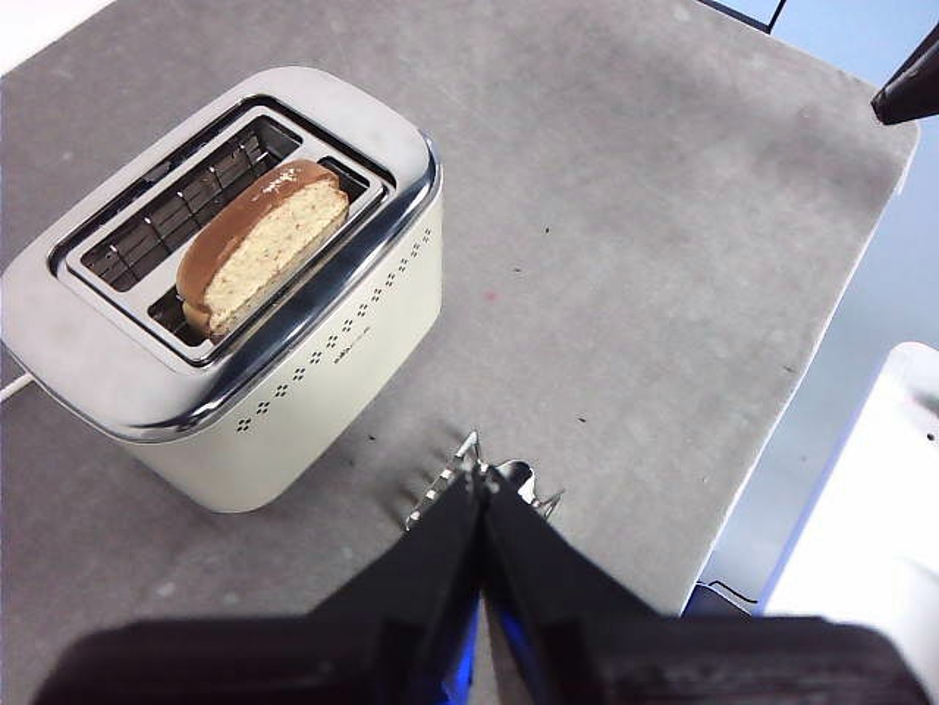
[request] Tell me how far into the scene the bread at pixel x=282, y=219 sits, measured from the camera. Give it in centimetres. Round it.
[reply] 34
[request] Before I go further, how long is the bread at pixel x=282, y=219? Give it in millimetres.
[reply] 103
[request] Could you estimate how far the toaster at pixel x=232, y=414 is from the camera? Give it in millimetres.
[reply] 350
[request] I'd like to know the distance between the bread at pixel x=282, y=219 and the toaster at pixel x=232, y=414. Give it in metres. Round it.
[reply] 0.10
